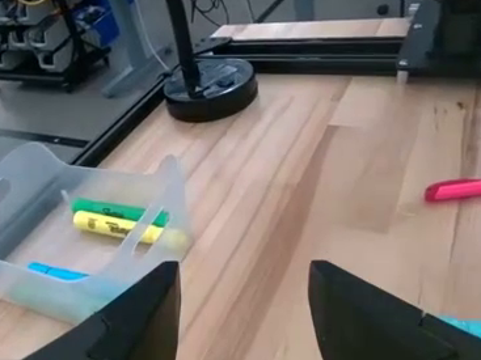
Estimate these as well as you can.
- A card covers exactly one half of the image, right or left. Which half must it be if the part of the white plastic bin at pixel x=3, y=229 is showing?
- right
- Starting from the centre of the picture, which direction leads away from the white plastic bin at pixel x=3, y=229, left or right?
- right
